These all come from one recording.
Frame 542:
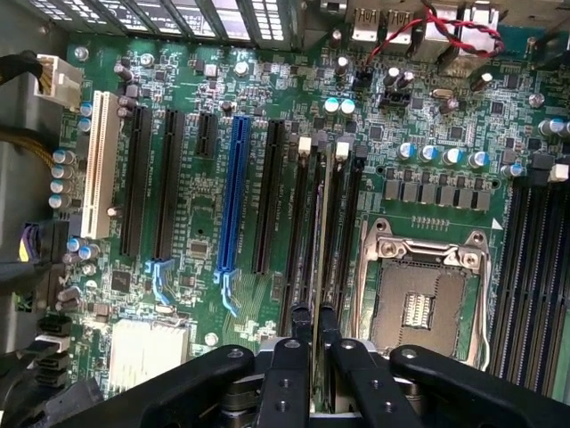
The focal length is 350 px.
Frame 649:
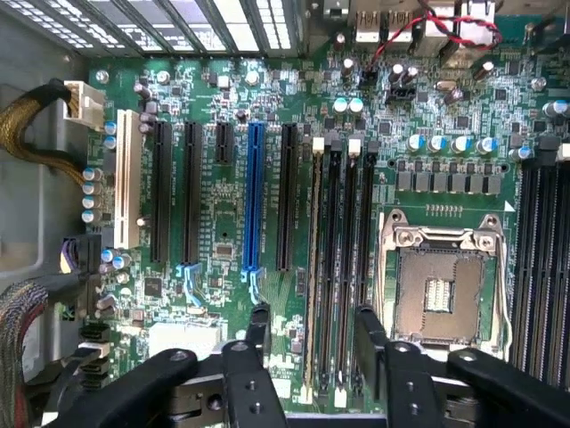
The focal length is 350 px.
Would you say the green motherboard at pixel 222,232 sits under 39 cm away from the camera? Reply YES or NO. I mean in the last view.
YES.
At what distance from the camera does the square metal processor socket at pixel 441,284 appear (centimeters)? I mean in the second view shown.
21.2 cm.
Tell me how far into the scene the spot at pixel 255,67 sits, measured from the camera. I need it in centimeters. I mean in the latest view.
21.9 cm.
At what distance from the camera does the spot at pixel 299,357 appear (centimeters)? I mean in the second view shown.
22.4 cm.
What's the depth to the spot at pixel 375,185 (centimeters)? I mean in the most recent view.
21.5 cm.
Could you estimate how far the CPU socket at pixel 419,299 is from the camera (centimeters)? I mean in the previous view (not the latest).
20.5 cm.
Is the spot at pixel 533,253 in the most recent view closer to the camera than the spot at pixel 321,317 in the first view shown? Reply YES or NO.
NO.
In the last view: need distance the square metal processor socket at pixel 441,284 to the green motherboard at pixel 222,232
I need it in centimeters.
14.0 cm.
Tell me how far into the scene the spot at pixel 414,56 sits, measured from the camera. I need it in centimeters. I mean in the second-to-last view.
19.5 cm.
